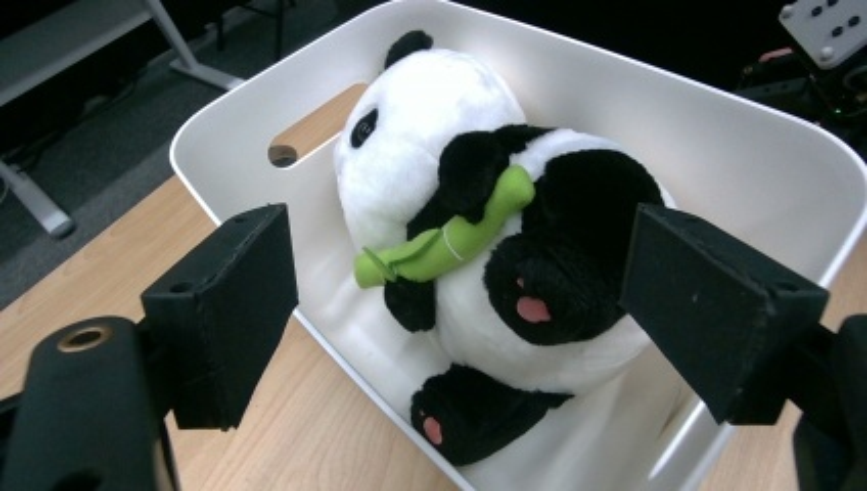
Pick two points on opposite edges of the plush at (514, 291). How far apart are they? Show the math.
Actual size ~ 17.8 cm
Edges: (338, 184), (628, 360)
Size in the image = sqrt((628 - 338)**2 + (360 - 184)**2) = 339 px
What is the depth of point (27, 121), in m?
1.853
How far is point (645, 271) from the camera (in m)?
0.097
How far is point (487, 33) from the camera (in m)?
0.247
